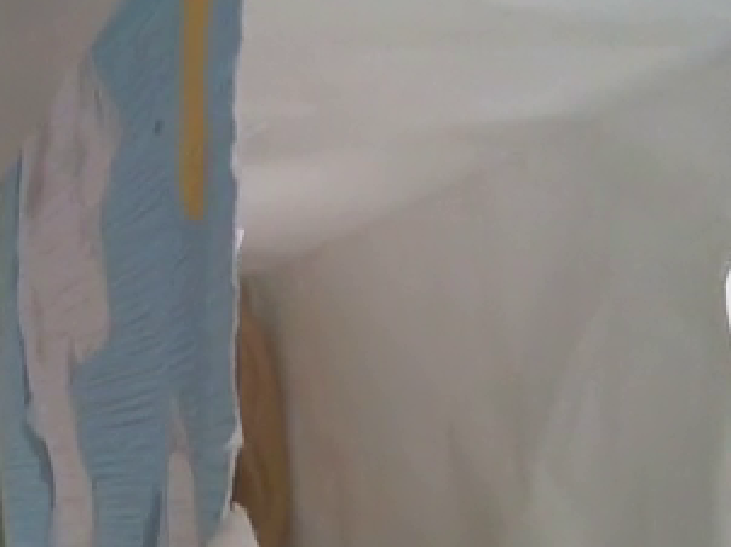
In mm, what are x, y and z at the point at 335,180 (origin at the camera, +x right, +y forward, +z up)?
(-8, 241, 23)

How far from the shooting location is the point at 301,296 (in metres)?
0.310

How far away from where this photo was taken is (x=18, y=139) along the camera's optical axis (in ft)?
1.093

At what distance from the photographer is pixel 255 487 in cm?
32.9

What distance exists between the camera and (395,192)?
252 millimetres

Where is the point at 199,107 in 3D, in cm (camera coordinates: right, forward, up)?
(-1.4, 7.9, 1.4)

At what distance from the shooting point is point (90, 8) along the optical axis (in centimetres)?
35.9

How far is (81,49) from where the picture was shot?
353mm

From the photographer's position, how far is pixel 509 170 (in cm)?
23.3

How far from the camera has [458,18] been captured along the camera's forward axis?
0.533 feet

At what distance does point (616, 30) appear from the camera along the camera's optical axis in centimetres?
17.4

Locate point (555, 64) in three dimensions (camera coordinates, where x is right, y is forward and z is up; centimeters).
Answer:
(3.5, 18.8, 3.9)
